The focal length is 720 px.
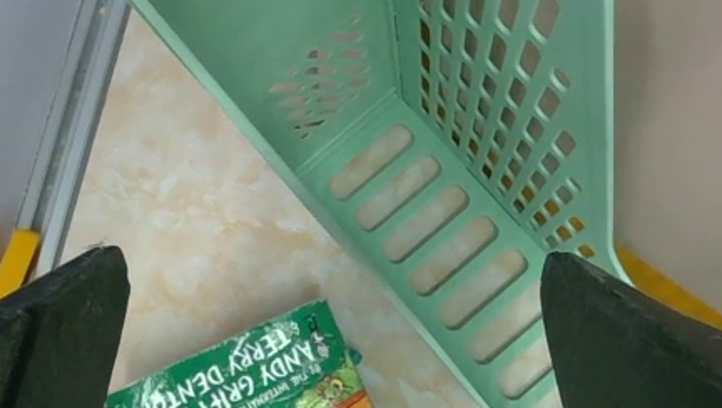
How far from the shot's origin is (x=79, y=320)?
4.79 inches

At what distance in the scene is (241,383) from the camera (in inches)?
14.64

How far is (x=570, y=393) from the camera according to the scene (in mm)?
134

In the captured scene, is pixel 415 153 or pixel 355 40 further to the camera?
pixel 415 153

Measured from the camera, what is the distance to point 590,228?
301 mm

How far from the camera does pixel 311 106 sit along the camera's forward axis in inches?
13.84

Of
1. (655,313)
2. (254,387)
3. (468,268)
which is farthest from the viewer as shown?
(468,268)

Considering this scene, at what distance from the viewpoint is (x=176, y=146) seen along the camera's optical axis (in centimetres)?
43.8

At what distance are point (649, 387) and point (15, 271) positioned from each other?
1.398ft

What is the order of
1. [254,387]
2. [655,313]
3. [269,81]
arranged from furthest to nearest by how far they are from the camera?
1. [254,387]
2. [269,81]
3. [655,313]

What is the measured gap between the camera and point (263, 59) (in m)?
0.28

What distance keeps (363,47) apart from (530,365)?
194 millimetres

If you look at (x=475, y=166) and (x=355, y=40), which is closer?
(x=355, y=40)

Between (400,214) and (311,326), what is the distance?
8.4 centimetres

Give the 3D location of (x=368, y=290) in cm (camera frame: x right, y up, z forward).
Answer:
(0.4, -4.8, 41.2)

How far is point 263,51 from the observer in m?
0.27

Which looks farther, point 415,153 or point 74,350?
point 415,153

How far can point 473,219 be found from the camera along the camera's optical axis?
0.41m

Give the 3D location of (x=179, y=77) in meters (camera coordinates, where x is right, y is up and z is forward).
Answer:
(-0.114, 0.079, 0.446)

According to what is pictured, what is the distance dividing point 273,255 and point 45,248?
0.487ft

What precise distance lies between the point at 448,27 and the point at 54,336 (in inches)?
7.72

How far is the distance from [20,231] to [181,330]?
0.446ft

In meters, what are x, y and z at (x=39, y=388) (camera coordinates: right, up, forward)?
(-0.048, -0.027, 0.105)
